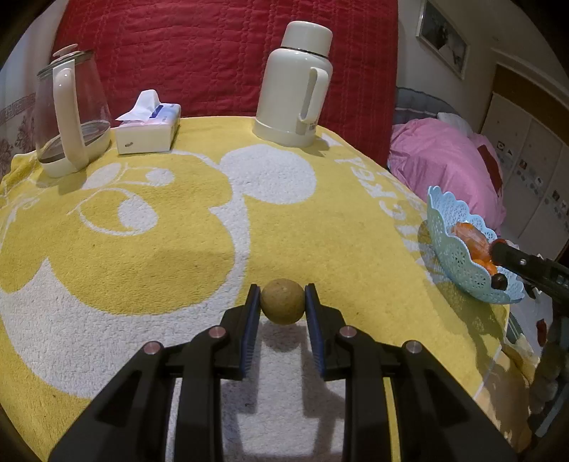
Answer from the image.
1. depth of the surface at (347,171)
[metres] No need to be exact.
0.35
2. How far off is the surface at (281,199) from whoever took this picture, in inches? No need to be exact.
10
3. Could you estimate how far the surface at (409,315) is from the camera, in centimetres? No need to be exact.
17
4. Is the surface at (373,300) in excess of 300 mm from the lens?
No
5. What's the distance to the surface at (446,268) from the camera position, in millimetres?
208
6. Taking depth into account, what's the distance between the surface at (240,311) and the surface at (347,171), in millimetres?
316
